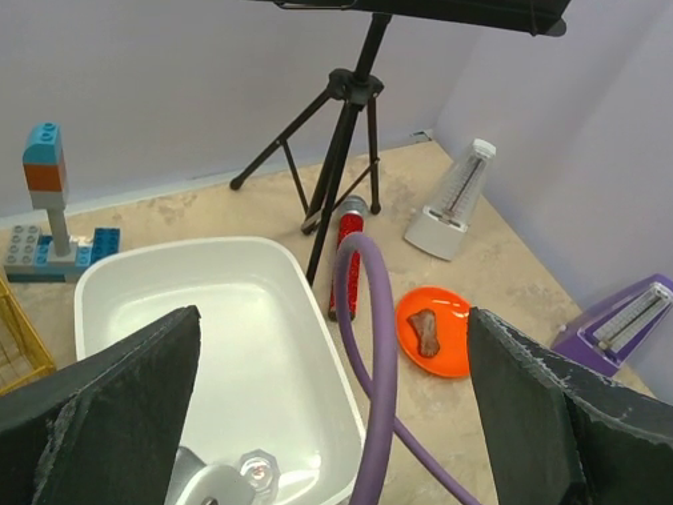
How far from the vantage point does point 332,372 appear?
2.156ft

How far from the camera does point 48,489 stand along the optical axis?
78 millimetres

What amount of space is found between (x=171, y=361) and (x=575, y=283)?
3.054ft

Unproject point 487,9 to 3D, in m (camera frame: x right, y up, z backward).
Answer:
(0.157, 0.253, -0.523)

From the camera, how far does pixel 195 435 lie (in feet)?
2.029

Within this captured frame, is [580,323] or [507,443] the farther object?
[580,323]

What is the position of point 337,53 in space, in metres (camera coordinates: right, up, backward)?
(0.002, 0.319, -0.822)

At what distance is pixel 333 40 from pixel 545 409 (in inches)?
31.36

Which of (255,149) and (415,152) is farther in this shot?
(415,152)

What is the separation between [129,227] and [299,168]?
311 mm

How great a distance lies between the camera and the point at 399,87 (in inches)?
38.34

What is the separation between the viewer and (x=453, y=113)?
1.077 meters

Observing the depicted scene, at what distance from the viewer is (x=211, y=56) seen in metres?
0.714

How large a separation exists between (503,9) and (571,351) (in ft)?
1.710

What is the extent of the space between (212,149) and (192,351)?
74.8 centimetres

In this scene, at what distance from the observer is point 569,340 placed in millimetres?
790

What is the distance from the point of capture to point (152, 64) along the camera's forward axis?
2.233 ft

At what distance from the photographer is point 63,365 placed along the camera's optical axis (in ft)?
2.070

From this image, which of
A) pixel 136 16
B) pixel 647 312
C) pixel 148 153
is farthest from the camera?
pixel 148 153

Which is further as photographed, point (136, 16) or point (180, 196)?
point (180, 196)

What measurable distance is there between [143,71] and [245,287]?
1.052 ft

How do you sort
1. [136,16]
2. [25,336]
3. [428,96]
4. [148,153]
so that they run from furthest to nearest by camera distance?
[428,96]
[148,153]
[136,16]
[25,336]

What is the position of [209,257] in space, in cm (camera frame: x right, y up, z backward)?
(-17.0, -0.7, -71.1)
